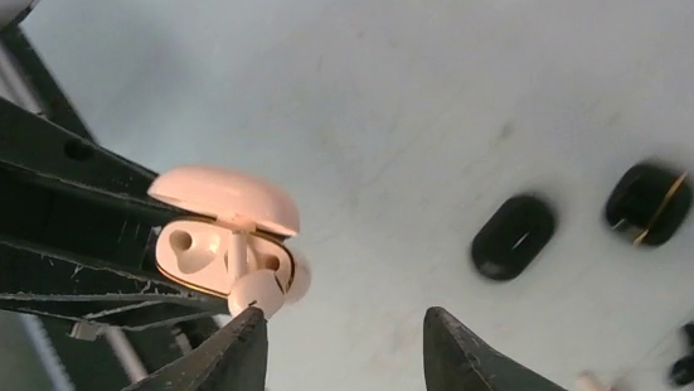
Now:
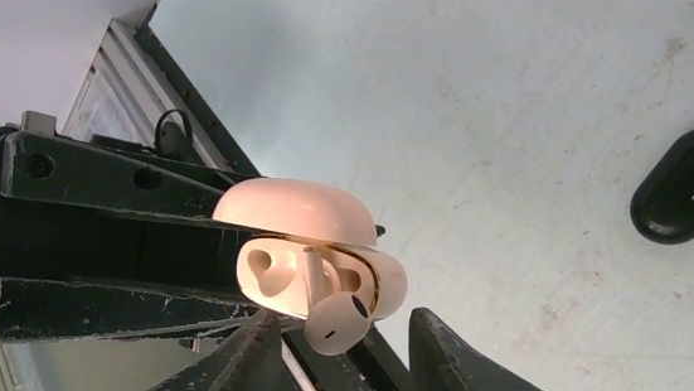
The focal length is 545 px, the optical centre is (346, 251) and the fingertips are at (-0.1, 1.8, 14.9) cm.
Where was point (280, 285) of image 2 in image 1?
[198, 265]
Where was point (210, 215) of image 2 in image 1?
[140, 192]
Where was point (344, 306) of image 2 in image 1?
[268, 282]
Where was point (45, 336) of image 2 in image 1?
out of view
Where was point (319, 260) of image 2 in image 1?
[244, 244]
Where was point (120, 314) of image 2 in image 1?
[25, 275]
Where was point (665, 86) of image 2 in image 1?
[499, 159]
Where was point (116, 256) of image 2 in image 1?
[20, 223]
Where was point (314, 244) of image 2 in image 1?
[240, 229]
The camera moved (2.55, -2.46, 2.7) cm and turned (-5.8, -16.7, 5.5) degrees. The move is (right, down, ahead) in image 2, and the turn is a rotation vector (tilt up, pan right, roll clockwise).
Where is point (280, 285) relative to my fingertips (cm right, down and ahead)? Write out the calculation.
Match in image 1: (198, 265)
Lens distortion: small
Without the rotation = (198, 265) rotated by (5.8, 16.7, -5.5) degrees = (359, 216)
Shift in x = 359 - 280 = 79 px
Pixels from centre = 359 - 346 = 13 px
Depth = (focal length * move right - pixels from centre * move ahead) / shift = (545 * 2.55 - 13 * 2.7) / 79 = (1389.75 - 35.1) / 79 = 1354.65 / 79 = 17.1 cm
Right of the camera = (x - centre x) * depth / focal length = (280 - 346) * 17.1 / 545 = -2.1 cm
Down from the camera = (y - centre y) * depth / focal length = (285 - 251) * 17.1 / 545 = 1.1 cm
Offset = (right, down, depth) - fingertips = (-2.1, 1.1, 17.1) - (-0.1, 1.8, 14.9) = (-2.0, -0.7, 2.2) cm
Is that point where the fingertips would close? no
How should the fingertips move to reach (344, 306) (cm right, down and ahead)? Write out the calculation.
Match in image 1: (268, 282)
Lens distortion: small
Without the rotation = (268, 282) rotated by (5.8, 16.7, -5.5) degrees = (429, 226)
Shift in x = 429 - 344 = 85 px
Pixels from centre = 429 - 346 = 83 px
Depth = (focal length * move right - pixels from centre * move ahead) / shift = (545 * 2.55 - 83 * 2.7) / 85 = (1389.75 - 224.1) / 85 = 1165.65 / 85 = 13.7 cm
Right of the camera = (x - centre x) * depth / focal length = (344 - 346) * 13.7 / 545 = -0.1 cm
Down from the camera = (y - centre y) * depth / focal length = (306 - 251) * 13.7 / 545 = 1.4 cm
Offset = (right, down, depth) - fingertips = (-0.1, 1.4, 13.7) - (-0.1, 1.8, 14.9) = (0.0, -0.4, -1.2) cm
Is that point where the fingertips would close? maybe
